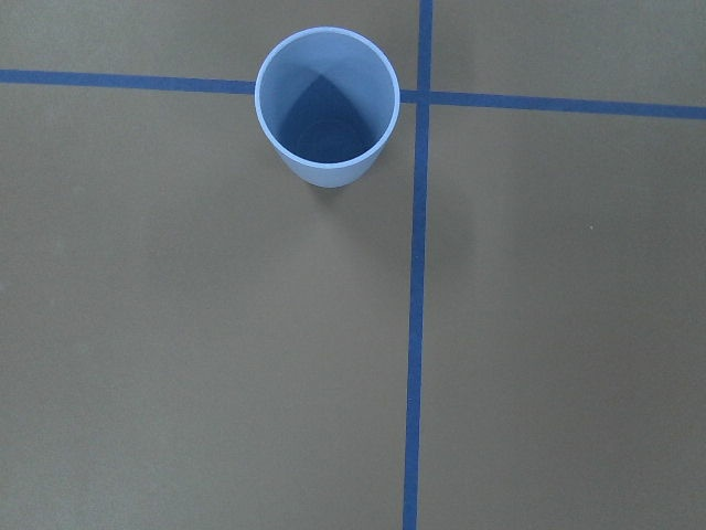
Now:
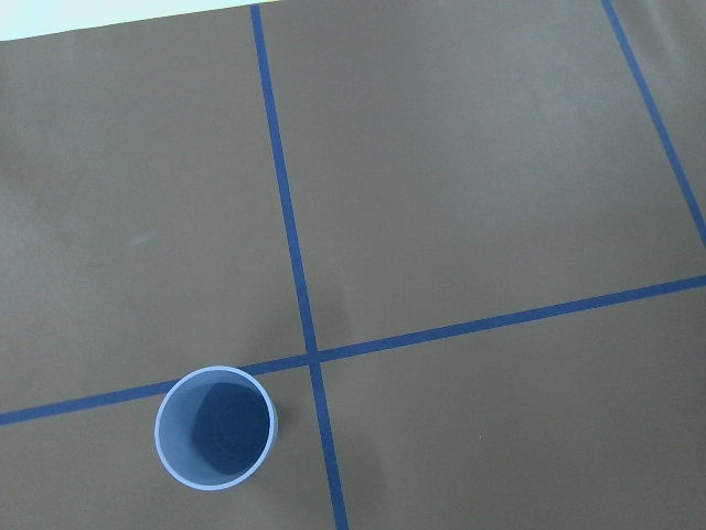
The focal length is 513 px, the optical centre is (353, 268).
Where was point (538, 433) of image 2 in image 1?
[654, 241]
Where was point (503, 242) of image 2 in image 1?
[679, 20]
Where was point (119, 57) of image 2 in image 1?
out of view
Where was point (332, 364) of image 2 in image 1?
[443, 110]
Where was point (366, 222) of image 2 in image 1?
out of view
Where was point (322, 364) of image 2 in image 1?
[432, 107]
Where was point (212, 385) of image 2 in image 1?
[315, 77]
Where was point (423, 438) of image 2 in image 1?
[525, 214]
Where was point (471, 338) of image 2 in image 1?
[610, 120]
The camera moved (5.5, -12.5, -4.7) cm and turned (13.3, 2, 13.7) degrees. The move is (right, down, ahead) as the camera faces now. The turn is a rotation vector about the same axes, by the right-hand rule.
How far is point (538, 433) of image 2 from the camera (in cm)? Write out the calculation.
Match in image 1: (654, 241)
Lens distortion: small
Without the rotation = (654, 241) rotated by (-13.3, -2, -13.7) degrees = (630, 292)
Shift in y = 292 - 433 = -141 px
Pixels from centre = 292 - 268 = 24 px
Depth = (focal length * move down - pixels from centre * move ahead) / shift = (513 * (-12.5) - 24 * (-4.7)) / (-141) = (-6412.5 - (-112.8)) / (-141) = -6299.7 / (-141) = 44.7 cm
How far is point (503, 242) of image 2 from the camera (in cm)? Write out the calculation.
Match in image 1: (679, 20)
Lens distortion: small
Without the rotation = (679, 20) rotated by (-13.3, -2, -13.7) degrees = (580, 98)
Shift in y = 98 - 242 = -144 px
Pixels from centre = 98 - 268 = -170 px
Depth = (focal length * move down - pixels from centre * move ahead) / shift = (513 * (-12.5) - (-170) * (-4.7)) / (-144) = (-6412.5 - 799) / (-144) = -7211.5 / (-144) = 50.1 cm
